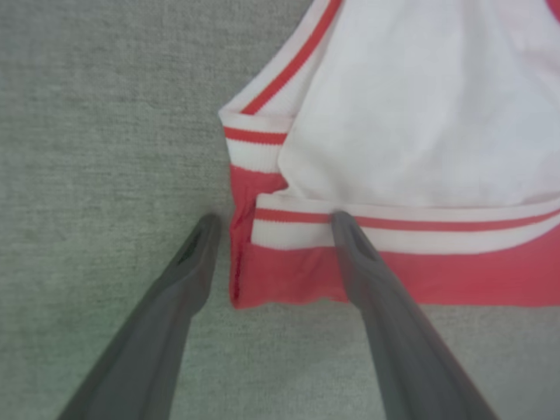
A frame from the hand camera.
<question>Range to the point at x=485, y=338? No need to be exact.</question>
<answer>13cm.</answer>
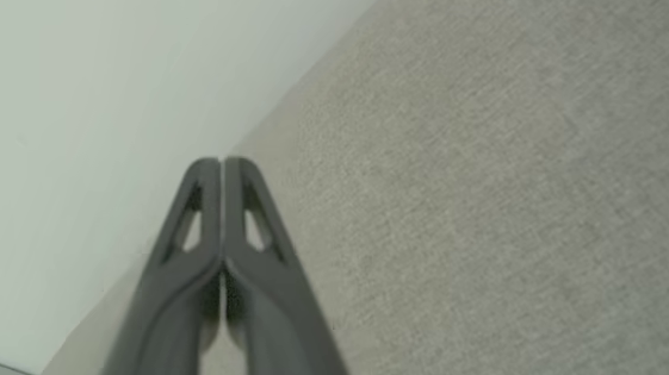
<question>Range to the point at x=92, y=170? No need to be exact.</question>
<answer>72cm.</answer>
